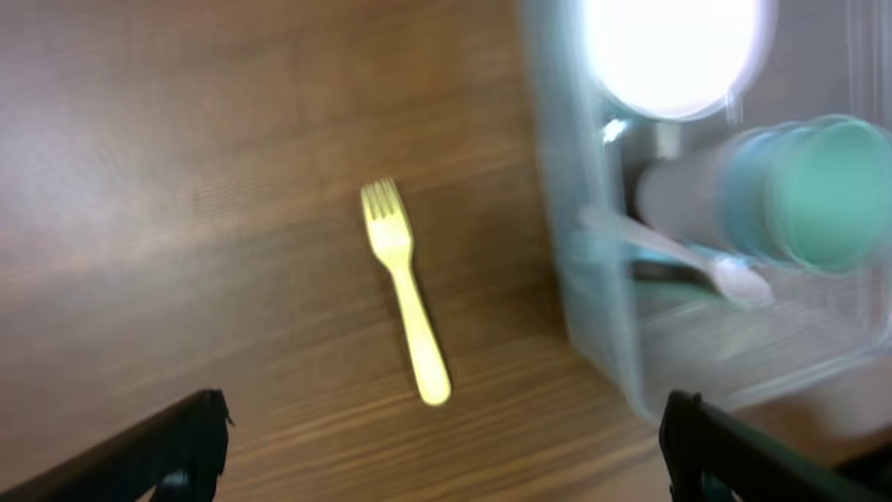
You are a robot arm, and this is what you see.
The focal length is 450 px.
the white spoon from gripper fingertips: 35.3 centimetres
